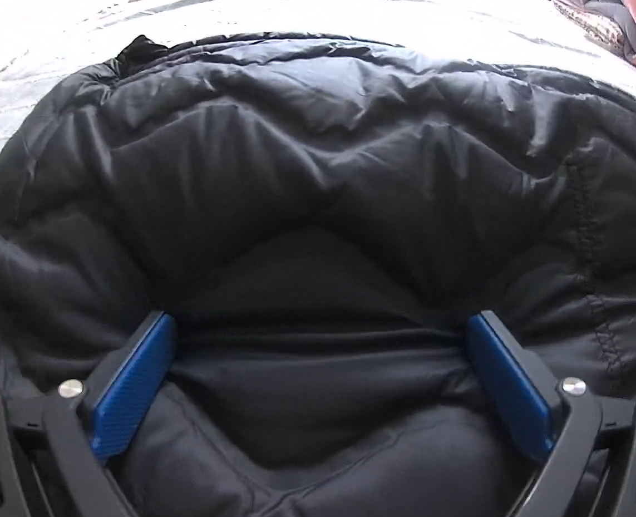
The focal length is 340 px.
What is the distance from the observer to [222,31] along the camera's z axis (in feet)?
1.182

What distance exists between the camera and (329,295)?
10.3 centimetres

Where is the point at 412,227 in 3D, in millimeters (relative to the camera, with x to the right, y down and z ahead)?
(29, -9, 104)

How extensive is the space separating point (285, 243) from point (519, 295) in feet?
0.272

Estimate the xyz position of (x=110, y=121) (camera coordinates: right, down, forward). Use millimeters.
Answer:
(-86, -54, 114)

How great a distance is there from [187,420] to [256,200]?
6.9 cm

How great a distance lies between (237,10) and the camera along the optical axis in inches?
16.98

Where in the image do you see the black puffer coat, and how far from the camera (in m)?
(334,180), 0.102 m

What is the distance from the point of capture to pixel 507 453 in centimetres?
7.2

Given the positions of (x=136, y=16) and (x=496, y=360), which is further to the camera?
(x=136, y=16)

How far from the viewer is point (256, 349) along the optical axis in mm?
103

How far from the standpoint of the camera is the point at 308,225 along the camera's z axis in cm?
10.7

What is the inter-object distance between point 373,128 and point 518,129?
0.193 ft

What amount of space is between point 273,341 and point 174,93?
0.330 ft

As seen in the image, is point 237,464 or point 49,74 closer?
point 237,464

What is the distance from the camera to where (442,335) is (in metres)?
0.105

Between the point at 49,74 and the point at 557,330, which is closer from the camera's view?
the point at 557,330

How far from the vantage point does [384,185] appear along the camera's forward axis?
0.103 metres
